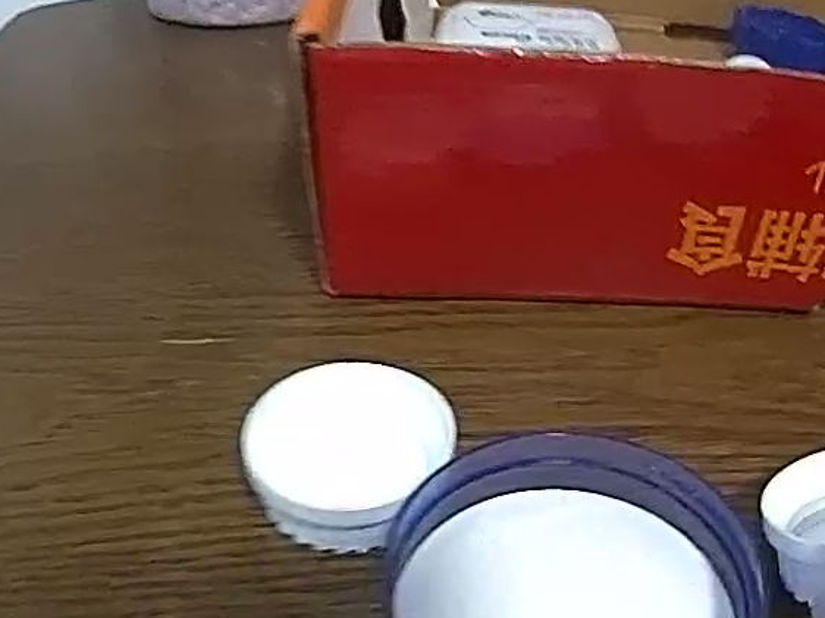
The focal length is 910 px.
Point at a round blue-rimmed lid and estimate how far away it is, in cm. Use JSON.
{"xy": [523, 464], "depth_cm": 17.5}
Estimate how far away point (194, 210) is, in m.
0.267
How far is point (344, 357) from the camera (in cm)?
21.4
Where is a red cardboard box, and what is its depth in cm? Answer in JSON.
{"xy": [662, 173], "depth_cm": 19.5}
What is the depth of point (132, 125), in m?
0.316
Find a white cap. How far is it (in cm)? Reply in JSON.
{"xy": [344, 438], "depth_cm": 17.3}
